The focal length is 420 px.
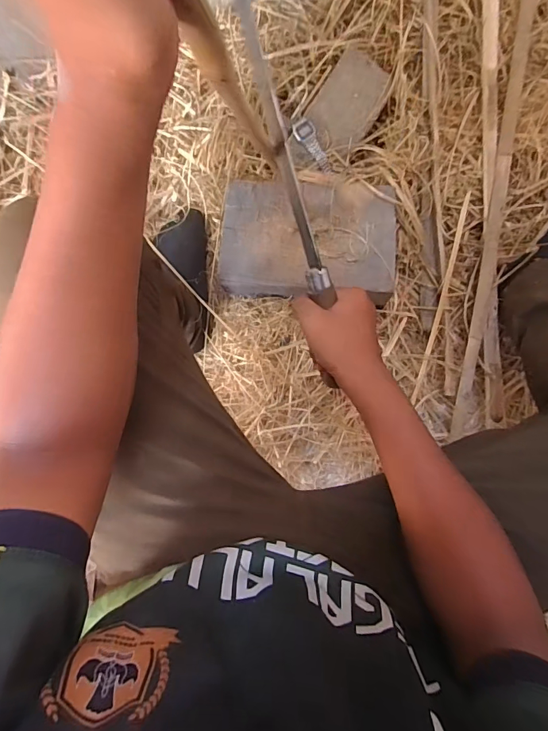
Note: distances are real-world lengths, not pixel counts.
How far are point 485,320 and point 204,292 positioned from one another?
1.546ft

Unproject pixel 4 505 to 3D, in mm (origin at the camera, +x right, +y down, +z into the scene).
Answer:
(-157, 82, 242)

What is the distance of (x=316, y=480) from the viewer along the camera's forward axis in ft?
2.46

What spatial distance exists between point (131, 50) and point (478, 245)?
2.237 ft

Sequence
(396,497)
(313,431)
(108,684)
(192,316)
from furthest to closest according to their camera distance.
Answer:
(313,431) > (192,316) > (396,497) > (108,684)

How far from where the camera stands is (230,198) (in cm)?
67.6

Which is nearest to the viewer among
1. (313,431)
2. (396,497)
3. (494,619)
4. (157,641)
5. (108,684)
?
(108,684)

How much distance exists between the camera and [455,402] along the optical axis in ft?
2.27

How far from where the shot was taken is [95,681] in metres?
0.21

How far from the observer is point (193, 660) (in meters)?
0.24

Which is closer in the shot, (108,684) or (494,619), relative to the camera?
(108,684)

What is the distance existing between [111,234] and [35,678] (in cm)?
22.4

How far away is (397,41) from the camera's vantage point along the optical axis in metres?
0.70

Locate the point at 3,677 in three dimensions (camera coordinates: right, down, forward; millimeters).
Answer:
(-121, 140, 186)

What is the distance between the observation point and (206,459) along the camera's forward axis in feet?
1.21

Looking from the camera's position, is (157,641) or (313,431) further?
(313,431)

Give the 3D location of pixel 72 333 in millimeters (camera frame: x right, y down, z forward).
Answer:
(-115, -19, 238)

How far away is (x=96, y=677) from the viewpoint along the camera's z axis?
213 mm

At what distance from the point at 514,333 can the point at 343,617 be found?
1.594ft

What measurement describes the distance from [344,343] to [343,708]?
25.6 cm

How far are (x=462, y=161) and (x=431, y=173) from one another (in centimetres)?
6.4

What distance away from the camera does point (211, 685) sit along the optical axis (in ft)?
0.74

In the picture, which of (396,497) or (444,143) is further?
(444,143)
